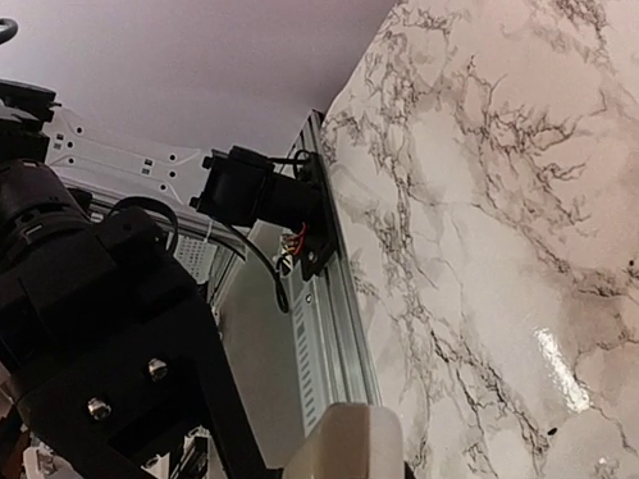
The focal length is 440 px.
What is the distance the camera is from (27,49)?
551 mm

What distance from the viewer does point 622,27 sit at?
0.658ft

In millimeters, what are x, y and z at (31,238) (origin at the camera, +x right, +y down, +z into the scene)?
(-107, -1, 140)

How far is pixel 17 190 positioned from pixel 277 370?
418 millimetres

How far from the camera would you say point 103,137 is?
0.422 meters

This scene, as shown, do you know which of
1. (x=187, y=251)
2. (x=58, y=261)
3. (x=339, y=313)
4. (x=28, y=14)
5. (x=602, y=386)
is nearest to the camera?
(x=58, y=261)

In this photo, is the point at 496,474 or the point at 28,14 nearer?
the point at 496,474

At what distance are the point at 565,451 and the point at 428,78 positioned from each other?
341mm

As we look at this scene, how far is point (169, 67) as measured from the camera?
61.4cm

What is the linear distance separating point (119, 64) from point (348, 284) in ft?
1.615

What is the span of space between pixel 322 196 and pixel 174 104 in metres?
0.311

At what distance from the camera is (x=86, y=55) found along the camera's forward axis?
578 millimetres

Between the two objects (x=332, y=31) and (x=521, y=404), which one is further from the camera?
(x=332, y=31)

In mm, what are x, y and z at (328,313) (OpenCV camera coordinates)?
(9, 76, 449)

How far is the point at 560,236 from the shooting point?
0.717 feet

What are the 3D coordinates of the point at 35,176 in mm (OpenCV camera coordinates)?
(-130, -30, 172)

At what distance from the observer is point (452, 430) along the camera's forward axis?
24.7cm

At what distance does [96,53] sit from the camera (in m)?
0.578

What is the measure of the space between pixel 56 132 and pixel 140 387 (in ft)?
1.297

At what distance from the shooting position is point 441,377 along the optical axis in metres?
0.273

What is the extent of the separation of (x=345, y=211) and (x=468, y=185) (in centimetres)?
19.4

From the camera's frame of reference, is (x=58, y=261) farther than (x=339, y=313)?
No

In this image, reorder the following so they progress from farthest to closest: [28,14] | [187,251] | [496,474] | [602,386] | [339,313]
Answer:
[187,251], [28,14], [339,313], [496,474], [602,386]
